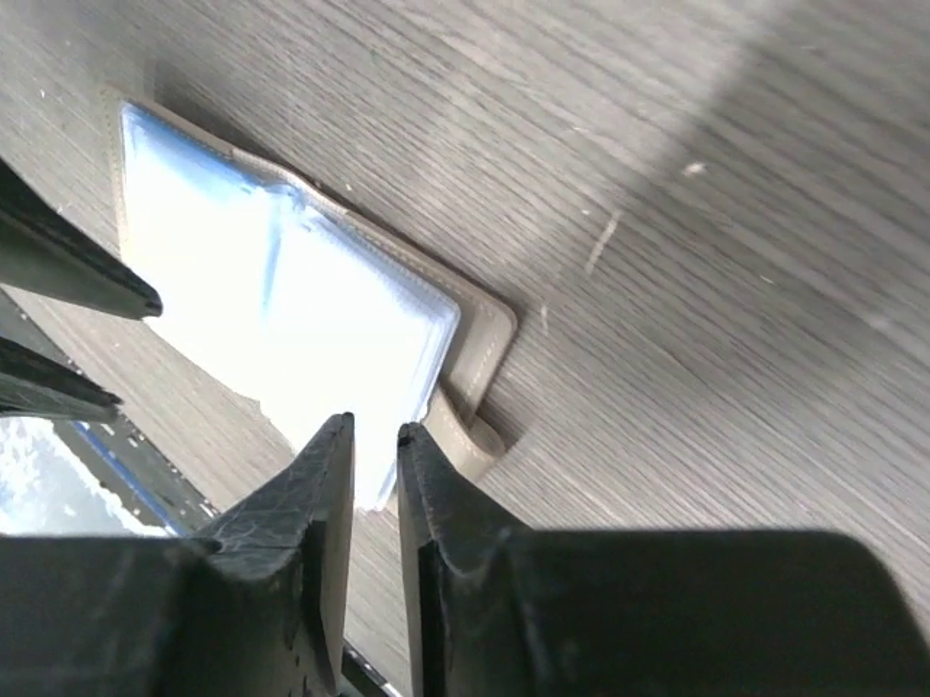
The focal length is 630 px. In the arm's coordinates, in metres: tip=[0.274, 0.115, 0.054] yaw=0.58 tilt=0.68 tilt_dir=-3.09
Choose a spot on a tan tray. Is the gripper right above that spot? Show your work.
Tan tray: pixel (472, 446)
Going straight down, the gripper lands at: (447, 367)
Error right in the image: about 0.010 m
Error up in the image: about -0.023 m
Image right, in the arm's axes = (cos(yaw), sin(yaw)) = (cos(0.58), sin(0.58)) = (0.836, 0.548)
Image up, in the arm's axes = (-sin(yaw), cos(yaw)) = (-0.548, 0.836)
Move = error right * image right + error up * image up = 0.010 * (0.836, 0.548) + (-0.023) * (-0.548, 0.836) = (0.021, -0.014) m
Target = tip + move = (0.274, 0.115) + (0.021, -0.014) = (0.295, 0.101) m
Length of the move = sqrt(0.021^2 + (-0.014)^2) = 0.025 m
Lined up (within 0.02 m)? 0.025 >= 0.02, so no
